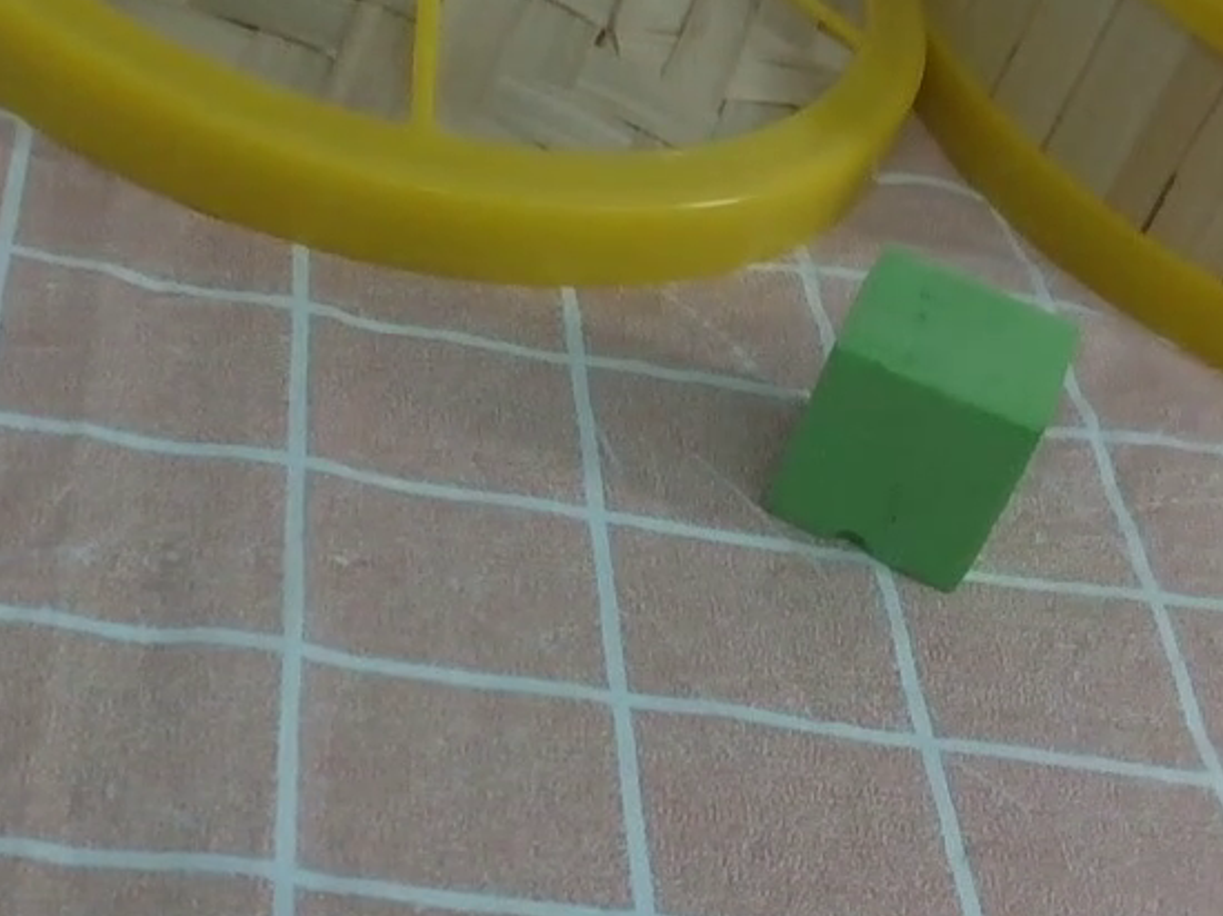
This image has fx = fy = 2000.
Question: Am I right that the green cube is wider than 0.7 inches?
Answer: Yep.

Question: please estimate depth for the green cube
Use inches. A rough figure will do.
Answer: 12

